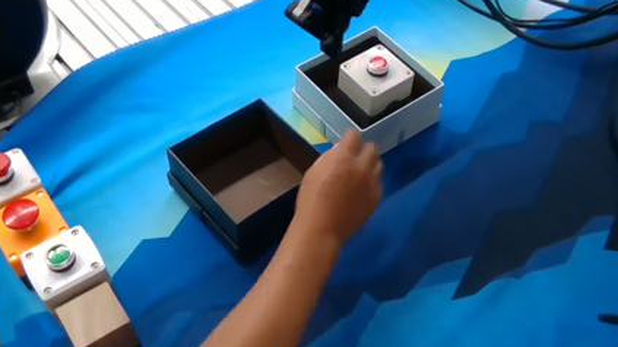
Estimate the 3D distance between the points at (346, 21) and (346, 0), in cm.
2.9
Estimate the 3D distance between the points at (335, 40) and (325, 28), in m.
0.035
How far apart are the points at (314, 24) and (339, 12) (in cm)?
3.2
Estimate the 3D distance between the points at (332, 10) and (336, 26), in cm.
2.8
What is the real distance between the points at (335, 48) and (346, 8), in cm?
5.6
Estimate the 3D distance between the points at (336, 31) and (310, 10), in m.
0.059
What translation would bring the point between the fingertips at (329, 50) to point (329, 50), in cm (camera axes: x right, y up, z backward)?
0.0, -0.3, 1.4
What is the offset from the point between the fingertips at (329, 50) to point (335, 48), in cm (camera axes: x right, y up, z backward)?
0.6, -0.1, 1.6
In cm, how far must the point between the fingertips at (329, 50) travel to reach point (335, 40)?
2.9
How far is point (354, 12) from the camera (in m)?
0.727
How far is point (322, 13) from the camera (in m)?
0.719
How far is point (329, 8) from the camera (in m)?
0.688
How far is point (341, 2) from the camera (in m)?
0.685
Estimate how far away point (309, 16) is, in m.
0.667
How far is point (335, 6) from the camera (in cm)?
68.3
